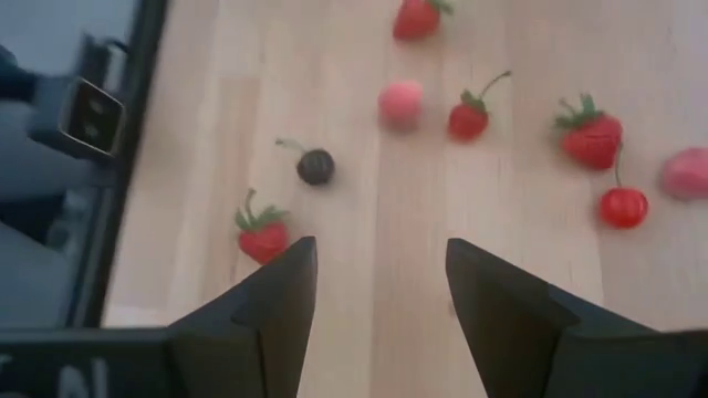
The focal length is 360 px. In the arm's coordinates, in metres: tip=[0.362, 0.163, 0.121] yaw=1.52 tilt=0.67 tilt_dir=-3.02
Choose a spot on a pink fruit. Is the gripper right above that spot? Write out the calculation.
Pink fruit: pixel (684, 175)
Where the gripper would land: (397, 285)
Error right in the image ≈ 0.177 m
Error up in the image ≈ 0.064 m
Image right, in the arm's axes = (cos(yaw), sin(yaw)) = (cos(1.52), sin(1.52)) = (0.051, 0.999)
Image up, in the arm's axes = (-sin(yaw), cos(yaw)) = (-0.999, 0.051)
Move = error right × image right + error up × image up = 0.177 × (0.051, 0.999) + 0.064 × (-0.999, 0.051) = (-0.055, 0.180) m
New position = tip + move = (0.362, 0.163) + (-0.055, 0.180) = (0.307, 0.343) m
Length of the move = √((-0.055)² + 0.180²) = 0.188 m
Lined up (within 0.02 m)? 0.188 ≥ 0.02, so no
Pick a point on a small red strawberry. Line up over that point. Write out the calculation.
Small red strawberry: pixel (468, 122)
Where the gripper would land: (397, 285)
Error right in the image ≈ 0.051 m
Error up in the image ≈ 0.105 m
Image right, in the arm's axes = (cos(yaw), sin(yaw)) = (cos(1.52), sin(1.52)) = (0.051, 0.999)
Image up, in the arm's axes = (-sin(yaw), cos(yaw)) = (-0.999, 0.051)
Move = error right × image right + error up × image up = 0.051 × (0.051, 0.999) + 0.105 × (-0.999, 0.051) = (-0.102, 0.056) m
New position = tip + move = (0.362, 0.163) + (-0.102, 0.056) = (0.260, 0.219) m
Length of the move = √((-0.102)² + 0.056²) = 0.116 m
Lined up before the move (within 0.02 m)? 0.116 ≥ 0.02, so no
